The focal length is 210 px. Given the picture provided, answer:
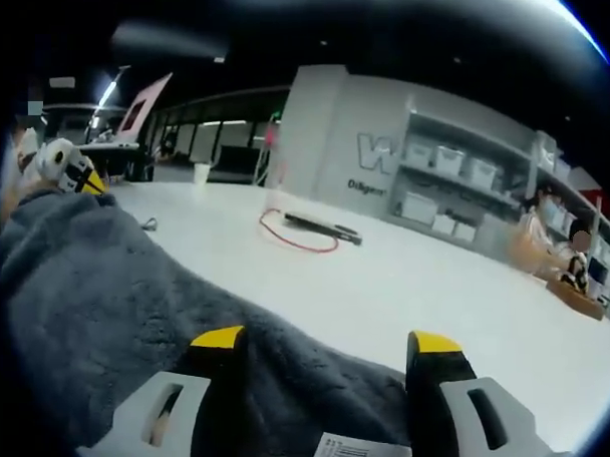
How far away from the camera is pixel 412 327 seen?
0.563 feet

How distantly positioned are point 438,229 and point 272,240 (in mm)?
2054

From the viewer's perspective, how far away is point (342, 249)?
383 mm

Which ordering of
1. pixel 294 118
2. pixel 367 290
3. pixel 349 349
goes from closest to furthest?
pixel 349 349 < pixel 367 290 < pixel 294 118

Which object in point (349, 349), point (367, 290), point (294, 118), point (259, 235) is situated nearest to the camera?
point (349, 349)

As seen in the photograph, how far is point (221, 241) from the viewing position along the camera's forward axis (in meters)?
0.290

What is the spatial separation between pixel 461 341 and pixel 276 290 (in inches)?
7.80

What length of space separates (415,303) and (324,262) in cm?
13.9

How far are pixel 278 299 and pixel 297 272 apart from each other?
0.068 m

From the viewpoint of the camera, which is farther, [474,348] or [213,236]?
[213,236]

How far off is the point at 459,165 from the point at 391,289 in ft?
6.371

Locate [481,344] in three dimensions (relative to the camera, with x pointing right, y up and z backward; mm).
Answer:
(184, -122, -141)

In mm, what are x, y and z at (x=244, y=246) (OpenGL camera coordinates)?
(-86, -25, -294)

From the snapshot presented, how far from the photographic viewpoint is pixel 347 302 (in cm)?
20.3

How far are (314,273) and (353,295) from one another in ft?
0.192

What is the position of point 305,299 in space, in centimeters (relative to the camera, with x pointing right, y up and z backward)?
(0.0, -6.7, -19.5)

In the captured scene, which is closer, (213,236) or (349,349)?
(349,349)

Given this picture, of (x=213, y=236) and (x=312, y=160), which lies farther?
(x=312, y=160)

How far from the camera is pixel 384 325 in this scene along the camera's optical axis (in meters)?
0.172

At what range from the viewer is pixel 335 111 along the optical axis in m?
2.429

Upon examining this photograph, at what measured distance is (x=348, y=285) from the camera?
0.803ft

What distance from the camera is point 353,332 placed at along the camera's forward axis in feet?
0.515

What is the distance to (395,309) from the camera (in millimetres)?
204
